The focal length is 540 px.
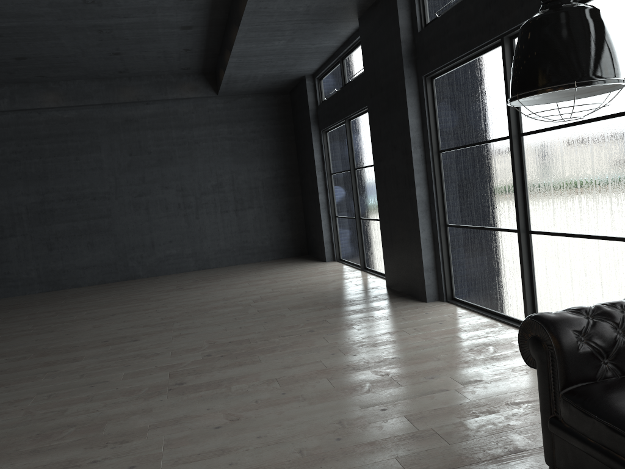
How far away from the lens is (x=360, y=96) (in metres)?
8.42

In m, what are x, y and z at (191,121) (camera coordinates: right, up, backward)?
(-2.69, 2.39, -12.01)

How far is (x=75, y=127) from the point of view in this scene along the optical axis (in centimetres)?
1147

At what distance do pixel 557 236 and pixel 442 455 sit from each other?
236 cm

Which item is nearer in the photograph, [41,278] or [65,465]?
[65,465]

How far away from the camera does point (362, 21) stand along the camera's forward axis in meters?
7.44

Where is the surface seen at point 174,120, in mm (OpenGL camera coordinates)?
(-3046, 2388, -11927)

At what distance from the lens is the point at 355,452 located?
308cm

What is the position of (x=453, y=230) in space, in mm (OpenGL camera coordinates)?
(1631, -17, -6248)

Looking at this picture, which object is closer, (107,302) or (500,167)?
(500,167)

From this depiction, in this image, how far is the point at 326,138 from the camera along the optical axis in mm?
10924

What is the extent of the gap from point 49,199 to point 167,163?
2.54 meters

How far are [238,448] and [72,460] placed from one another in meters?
1.06

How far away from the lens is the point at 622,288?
389 centimetres

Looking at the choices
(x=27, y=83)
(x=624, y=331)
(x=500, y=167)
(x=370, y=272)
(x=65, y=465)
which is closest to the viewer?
(x=624, y=331)

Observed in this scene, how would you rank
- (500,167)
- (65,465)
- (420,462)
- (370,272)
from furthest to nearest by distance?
(370,272)
(500,167)
(65,465)
(420,462)

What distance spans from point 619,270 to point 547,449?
183cm

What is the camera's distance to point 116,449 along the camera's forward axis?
3.47 m

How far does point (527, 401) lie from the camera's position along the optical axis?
11.5ft

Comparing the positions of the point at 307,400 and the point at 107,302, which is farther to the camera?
the point at 107,302

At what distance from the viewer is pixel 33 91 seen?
11.1 m

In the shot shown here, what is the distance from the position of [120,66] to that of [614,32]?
9272mm

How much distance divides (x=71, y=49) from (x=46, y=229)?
4100 millimetres
